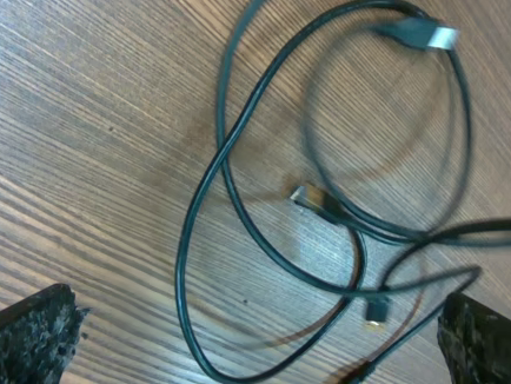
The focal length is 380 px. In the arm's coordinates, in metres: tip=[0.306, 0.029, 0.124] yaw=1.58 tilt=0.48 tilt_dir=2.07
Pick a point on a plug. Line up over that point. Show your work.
Plug: pixel (418, 32)
Spot straight below the gripper: (159, 177)
Gap right in the picture ≈ 0.179 m
Gap up in the picture ≈ 0.088 m
Picture right, in the arm's axes = (cos(yaw), sin(yaw)) = (cos(1.58), sin(1.58)) = (-0.009, 1.000)
Picture up, in the arm's axes = (-sin(yaw), cos(yaw)) = (-1.000, -0.009)
Move = gap right · picture right + gap up · picture up = 0.179 · (-0.009, 1.000) + 0.088 · (-1.000, -0.009) = (-0.090, 0.178) m
Target = tip + move = (0.306, 0.029) + (-0.090, 0.178) = (0.216, 0.207) m
Distance to move = √((-0.090)² + 0.178²) = 0.199 m
Already lined up (within 0.02 m)? 0.199 ≥ 0.02, so no
